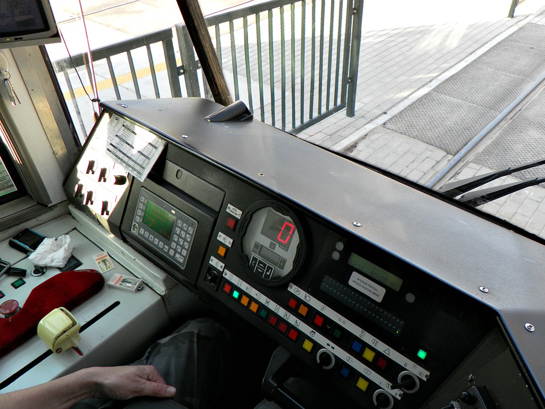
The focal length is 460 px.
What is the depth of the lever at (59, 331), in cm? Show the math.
Edge pixels: (60, 307), (60, 352)
Real size parallel to the image plane ~ 8.7 cm
Size in pixels = 352 - 307 = 45 px
Distance = focal length * real size / size in pixels = 460 * 8.7 / 45 = 88.9 cm
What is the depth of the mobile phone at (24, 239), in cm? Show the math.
Edge pixels: (8, 243), (45, 237)
Real size parallel to the image plane ~ 8.9 cm
Size in pixels = sqrt((45 - 8)**2 + (243 - 237)**2) = 37 px
Distance = focal length * real size / size in pixels = 460 * 8.9 / 37 = 110.6 cm
